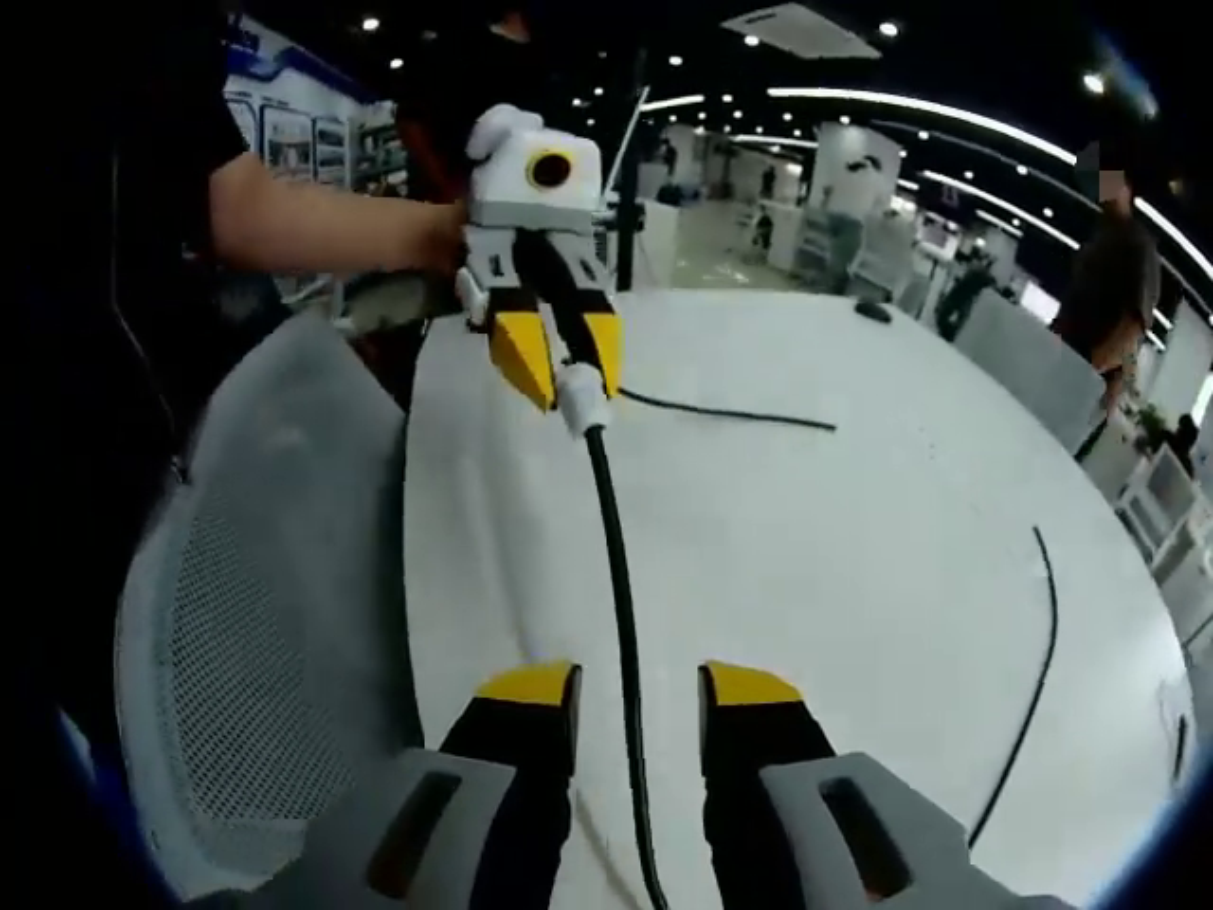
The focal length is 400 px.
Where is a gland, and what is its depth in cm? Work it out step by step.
Position in the image: (579, 402)
Endpoints: (558, 406), (603, 391)
Span in the image = sqrt((603 - 558)^2 + (406 - 391)^2) = 47 px
Real span ≈ 1.9 cm
Distance = focal length * real span / span in the image = 400 * 1.9 / 47 = 16.2 cm
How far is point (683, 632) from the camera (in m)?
0.25
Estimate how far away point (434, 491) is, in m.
0.32
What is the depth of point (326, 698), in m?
0.16
